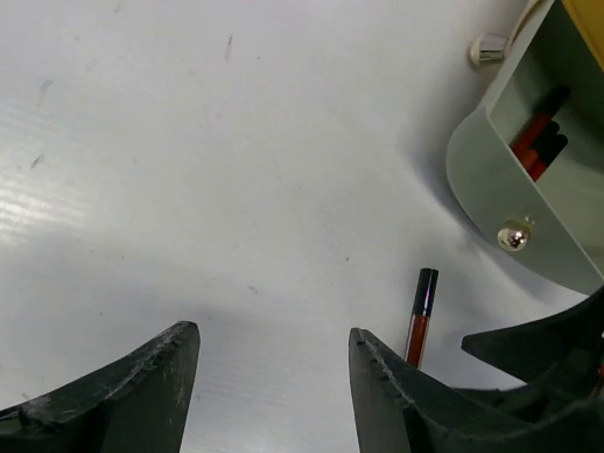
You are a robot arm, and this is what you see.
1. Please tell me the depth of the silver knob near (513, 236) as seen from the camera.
It's about 33.7cm away.
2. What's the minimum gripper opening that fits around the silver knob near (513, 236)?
Somewhere near 2.2cm.
